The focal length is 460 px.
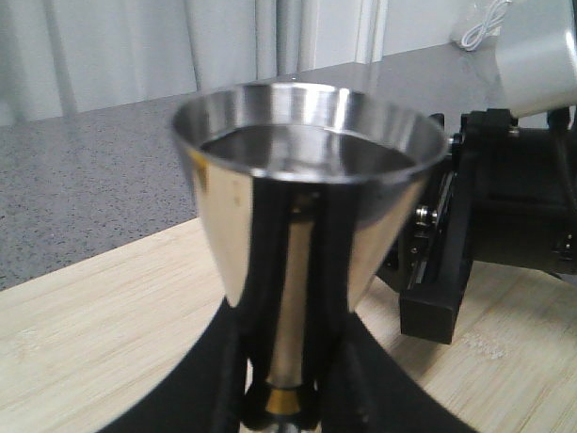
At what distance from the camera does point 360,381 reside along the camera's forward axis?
7.6 cm

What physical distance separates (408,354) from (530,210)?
88 millimetres

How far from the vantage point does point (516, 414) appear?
0.203 meters

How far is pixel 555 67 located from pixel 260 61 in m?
0.626

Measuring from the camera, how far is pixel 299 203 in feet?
0.210

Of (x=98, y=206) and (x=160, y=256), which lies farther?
(x=98, y=206)

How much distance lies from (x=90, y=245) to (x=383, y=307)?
203mm

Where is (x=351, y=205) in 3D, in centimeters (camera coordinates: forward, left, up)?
(6.5, -0.9, 0.2)

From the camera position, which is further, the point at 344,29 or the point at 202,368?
the point at 344,29

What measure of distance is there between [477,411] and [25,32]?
564 mm

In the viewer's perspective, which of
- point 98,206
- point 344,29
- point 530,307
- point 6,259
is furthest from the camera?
point 344,29

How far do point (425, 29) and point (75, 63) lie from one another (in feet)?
2.383

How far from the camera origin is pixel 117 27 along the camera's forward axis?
569mm

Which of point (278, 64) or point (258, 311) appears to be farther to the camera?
point (278, 64)

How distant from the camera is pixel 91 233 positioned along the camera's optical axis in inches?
13.27

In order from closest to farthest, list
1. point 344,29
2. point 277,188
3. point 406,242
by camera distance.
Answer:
point 277,188 → point 406,242 → point 344,29

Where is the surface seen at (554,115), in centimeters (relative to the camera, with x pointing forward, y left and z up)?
(17.4, -9.9, 3.8)

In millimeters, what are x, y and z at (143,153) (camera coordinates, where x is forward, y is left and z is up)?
(463, 145, 63)

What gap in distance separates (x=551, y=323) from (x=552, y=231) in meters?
0.081

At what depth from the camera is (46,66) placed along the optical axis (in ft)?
1.768

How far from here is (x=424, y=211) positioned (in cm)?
19.7

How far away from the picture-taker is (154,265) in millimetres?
277

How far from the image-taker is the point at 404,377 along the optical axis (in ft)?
0.248
